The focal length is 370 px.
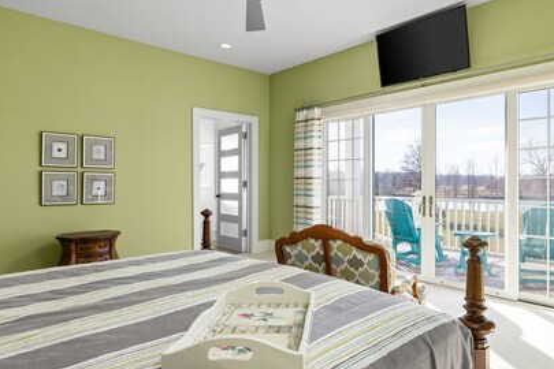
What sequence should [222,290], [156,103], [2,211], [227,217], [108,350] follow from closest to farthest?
[108,350] → [222,290] → [2,211] → [156,103] → [227,217]

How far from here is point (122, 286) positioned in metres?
1.70

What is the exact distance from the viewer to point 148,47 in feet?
15.0

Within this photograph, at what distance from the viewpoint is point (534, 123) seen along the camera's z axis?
3222mm

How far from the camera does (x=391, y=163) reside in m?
4.62

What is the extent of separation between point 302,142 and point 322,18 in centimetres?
175

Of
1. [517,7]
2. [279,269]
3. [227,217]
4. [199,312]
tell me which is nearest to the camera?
[199,312]

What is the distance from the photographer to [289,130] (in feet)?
17.9

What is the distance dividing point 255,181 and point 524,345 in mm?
3979

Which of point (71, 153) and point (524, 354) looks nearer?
point (524, 354)

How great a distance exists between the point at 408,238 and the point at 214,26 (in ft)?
10.7

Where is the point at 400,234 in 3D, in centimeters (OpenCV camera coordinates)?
(153, 61, 444)

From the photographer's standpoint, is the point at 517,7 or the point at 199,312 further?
the point at 517,7

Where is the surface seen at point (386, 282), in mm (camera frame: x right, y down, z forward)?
(655, 577, 2138)

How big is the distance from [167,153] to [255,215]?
164 centimetres

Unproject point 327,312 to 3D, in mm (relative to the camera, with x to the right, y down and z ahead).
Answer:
(186, 455, 1305)

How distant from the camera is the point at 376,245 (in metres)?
2.19

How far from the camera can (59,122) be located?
400cm

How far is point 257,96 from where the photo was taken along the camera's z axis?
18.5 ft

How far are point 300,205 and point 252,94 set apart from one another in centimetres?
185

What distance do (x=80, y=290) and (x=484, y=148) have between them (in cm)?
368

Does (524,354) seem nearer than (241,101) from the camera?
Yes

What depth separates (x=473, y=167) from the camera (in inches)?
149
